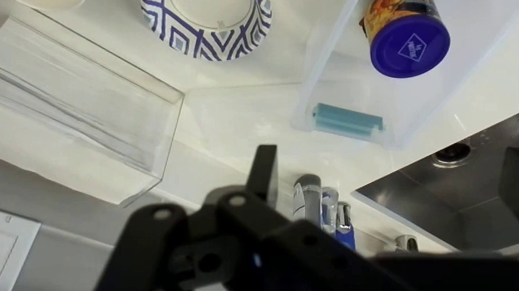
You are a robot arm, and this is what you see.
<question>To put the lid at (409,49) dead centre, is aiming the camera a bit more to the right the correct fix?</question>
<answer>Yes</answer>
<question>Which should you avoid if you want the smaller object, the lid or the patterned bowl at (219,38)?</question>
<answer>The patterned bowl</answer>
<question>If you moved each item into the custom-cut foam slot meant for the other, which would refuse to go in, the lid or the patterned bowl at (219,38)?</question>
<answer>The patterned bowl</answer>
